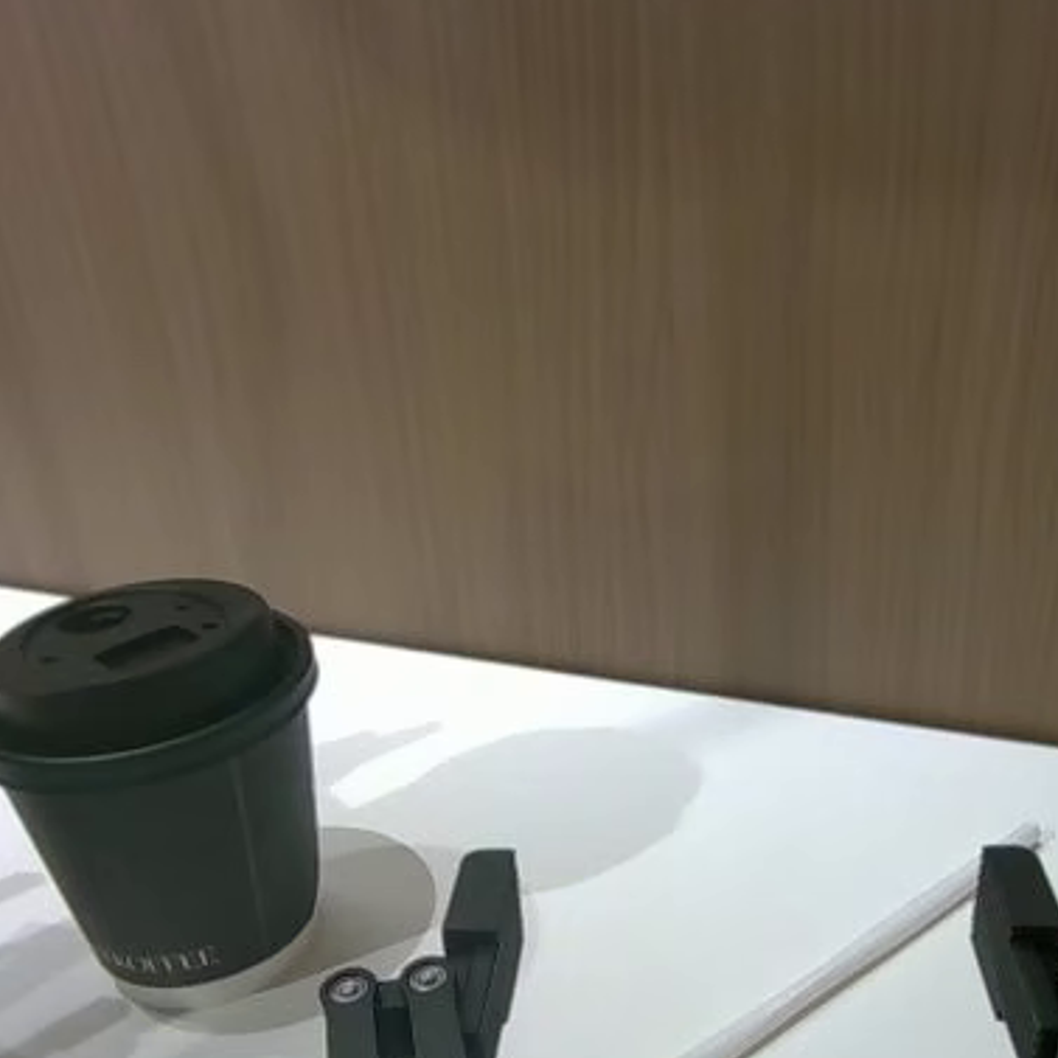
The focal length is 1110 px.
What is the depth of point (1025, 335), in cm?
34.8
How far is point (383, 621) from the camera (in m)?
0.514
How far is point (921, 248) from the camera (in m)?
0.344
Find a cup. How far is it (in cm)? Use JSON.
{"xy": [141, 728], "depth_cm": 26.5}
